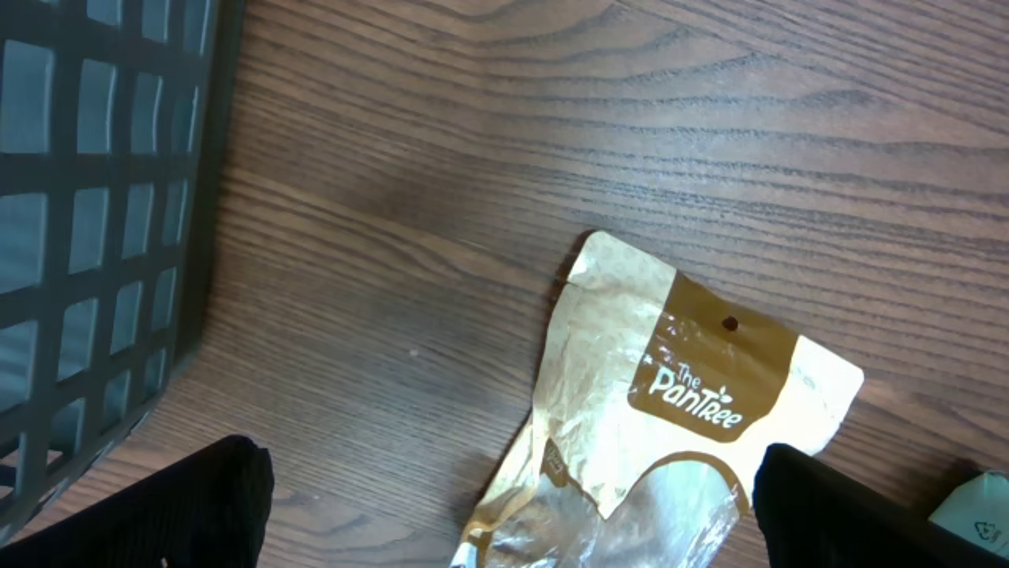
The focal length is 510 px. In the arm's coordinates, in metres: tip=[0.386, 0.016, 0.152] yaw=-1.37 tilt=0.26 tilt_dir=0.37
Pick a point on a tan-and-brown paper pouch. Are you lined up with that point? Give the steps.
Tan-and-brown paper pouch: at (681, 384)
Going straight down, the gripper lands at: (518, 291)
Gap right in the image ≈ 0.074 m
Gap up in the image ≈ -0.034 m
Image right, in the arm's axes = (cos(yaw), sin(yaw)) = (cos(-1.37), sin(-1.37)) = (0.199, -0.980)
Image up, in the arm's axes = (-sin(yaw), cos(yaw)) = (0.980, 0.199)
Move = gap right × image right + gap up × image up = 0.074 × (0.199, -0.980) + (-0.034) × (0.980, 0.199) = (-0.019, -0.079) m
Target = tip + move = (0.386, 0.016) + (-0.019, -0.079) = (0.367, -0.063) m
Distance to move = √((-0.019)² + (-0.079)²) = 0.081 m
Lined up (within 0.02 m)? 0.081 ≥ 0.02, so no
